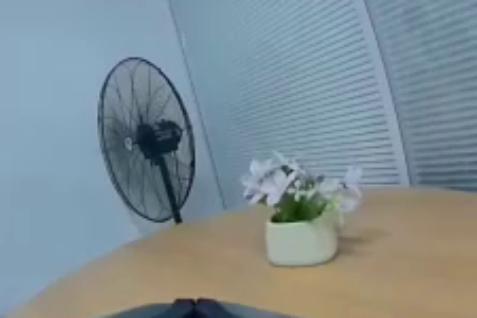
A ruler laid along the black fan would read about 75cm.
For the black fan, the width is 44cm.
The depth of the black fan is 148cm.
